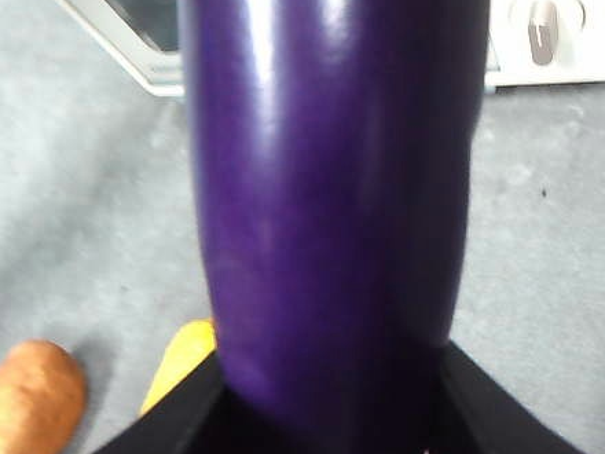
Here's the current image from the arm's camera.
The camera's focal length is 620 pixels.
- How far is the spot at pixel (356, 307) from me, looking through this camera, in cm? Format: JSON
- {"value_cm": 8.1}
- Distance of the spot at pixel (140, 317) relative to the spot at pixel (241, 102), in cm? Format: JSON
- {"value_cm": 39.7}
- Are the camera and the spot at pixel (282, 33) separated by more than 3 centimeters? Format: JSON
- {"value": true}
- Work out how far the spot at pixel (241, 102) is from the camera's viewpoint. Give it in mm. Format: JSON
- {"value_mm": 72}
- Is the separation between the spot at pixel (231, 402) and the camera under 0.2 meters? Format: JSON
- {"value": true}
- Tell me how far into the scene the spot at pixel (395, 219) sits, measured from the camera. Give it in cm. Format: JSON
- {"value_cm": 7.6}
